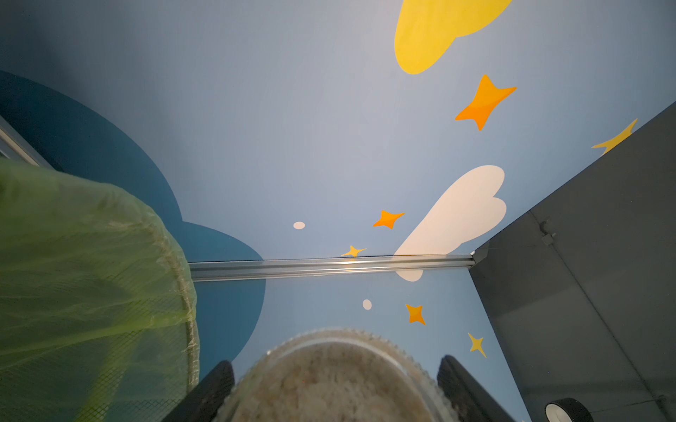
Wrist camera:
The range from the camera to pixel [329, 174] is 382 millimetres.
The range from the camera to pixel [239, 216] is 432 millimetres.
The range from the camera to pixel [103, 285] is 168 millimetres.
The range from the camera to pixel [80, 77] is 235 millimetres.
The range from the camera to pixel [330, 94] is 279 millimetres.
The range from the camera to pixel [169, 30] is 214 millimetres.
